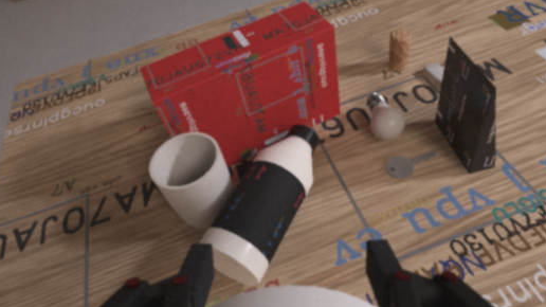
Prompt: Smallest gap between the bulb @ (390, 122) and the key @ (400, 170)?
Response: 1.7 centimeters

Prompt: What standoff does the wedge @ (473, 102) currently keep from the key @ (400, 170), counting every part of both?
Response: 1.6 centimeters

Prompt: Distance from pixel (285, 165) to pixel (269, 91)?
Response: 7.5 centimeters

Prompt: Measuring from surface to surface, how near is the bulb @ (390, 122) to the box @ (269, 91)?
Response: 2.7 centimeters

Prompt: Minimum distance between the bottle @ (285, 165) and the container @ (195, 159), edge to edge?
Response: 0.8 centimeters

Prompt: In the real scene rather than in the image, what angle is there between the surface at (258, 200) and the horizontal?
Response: 16 degrees

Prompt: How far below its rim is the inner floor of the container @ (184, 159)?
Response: 6.0 centimeters

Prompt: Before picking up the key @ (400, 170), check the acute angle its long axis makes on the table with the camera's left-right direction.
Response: 36 degrees

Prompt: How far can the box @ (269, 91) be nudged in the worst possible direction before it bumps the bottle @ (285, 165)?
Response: 1.7 centimeters

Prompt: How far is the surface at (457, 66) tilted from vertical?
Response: 0 degrees

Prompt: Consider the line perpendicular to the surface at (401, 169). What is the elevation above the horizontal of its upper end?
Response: 90 degrees

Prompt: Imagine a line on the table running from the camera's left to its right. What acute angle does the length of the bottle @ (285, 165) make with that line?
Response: 62 degrees

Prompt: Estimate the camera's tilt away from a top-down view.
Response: 41 degrees

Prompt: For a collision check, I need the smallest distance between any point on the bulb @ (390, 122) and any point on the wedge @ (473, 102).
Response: 3.3 centimeters

